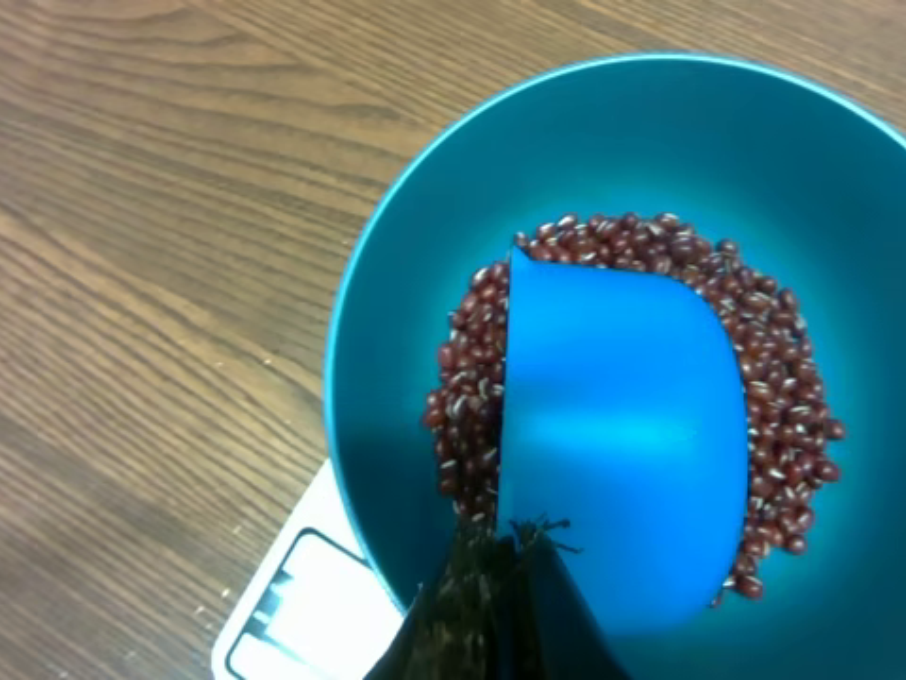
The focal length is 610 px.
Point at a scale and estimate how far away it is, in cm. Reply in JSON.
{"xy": [314, 622], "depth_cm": 20.5}
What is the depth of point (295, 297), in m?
0.251
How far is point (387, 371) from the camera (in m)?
0.177
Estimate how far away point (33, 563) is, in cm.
22.6
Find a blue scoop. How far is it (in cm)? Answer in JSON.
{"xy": [623, 442], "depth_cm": 10.5}
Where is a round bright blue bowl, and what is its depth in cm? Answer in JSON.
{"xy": [706, 138], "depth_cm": 17.5}
